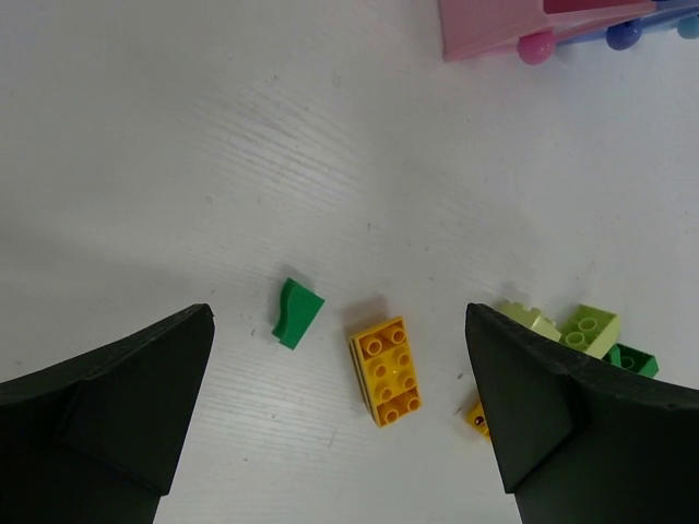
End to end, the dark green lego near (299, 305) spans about 3.1cm.
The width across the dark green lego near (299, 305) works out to 1.9cm.
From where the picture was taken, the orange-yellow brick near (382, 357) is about 24.7cm away.
